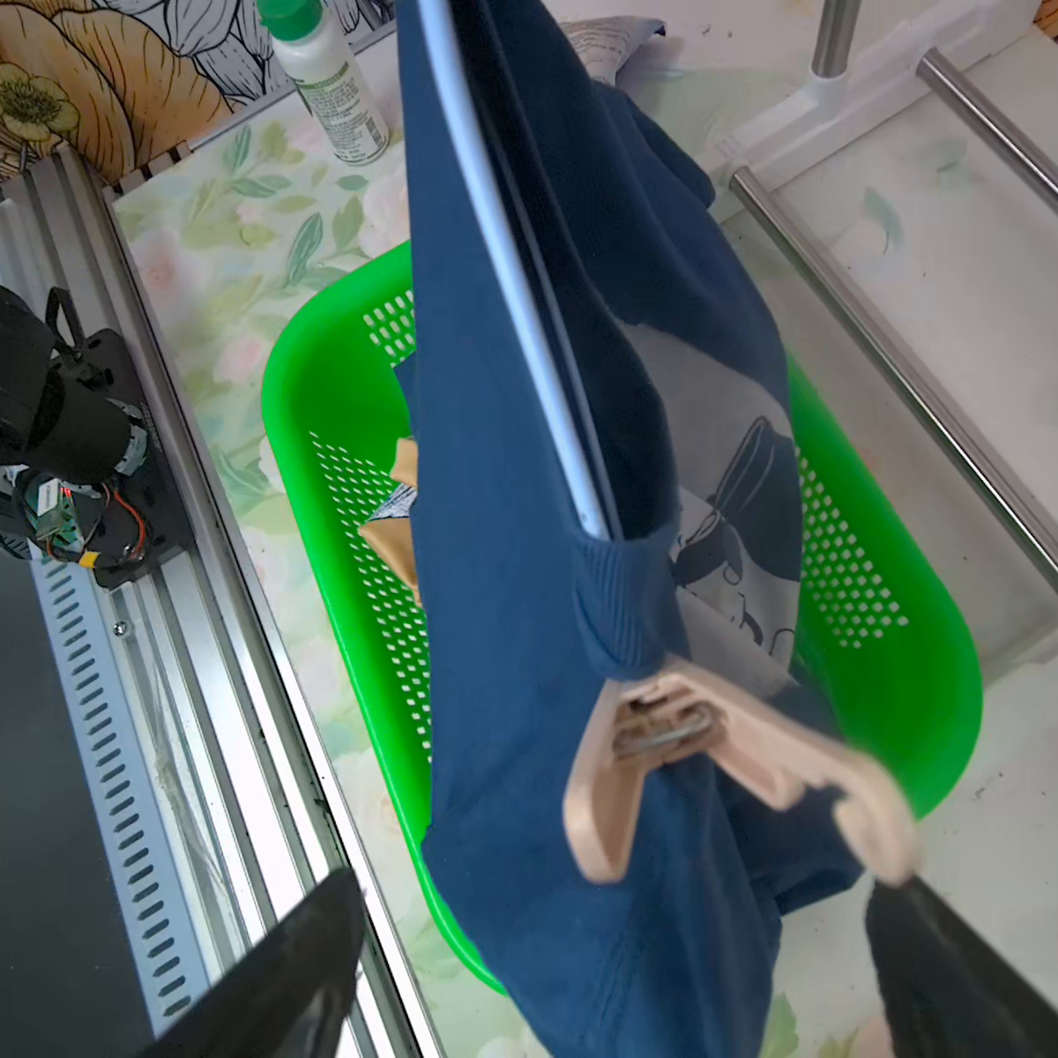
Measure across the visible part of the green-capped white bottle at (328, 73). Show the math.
Physical span: about 4.8 cm
Opposite edges: (296, 89), (356, 61)
Apparent span = sqrt((356 - 296)^2 + (89 - 61)^2) = 66 px
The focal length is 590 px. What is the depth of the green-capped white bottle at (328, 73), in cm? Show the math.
Distance from the camera = focal length * physical span / apparent span = 590 * 4.8 / 66 = 42.9 cm
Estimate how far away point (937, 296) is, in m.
0.414
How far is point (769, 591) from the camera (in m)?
0.268
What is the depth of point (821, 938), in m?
0.328
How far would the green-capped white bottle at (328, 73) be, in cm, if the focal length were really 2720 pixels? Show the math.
Distance from the camera = focal length * physical span / apparent span = 2720 * 4.8 / 66 = 197.8 cm
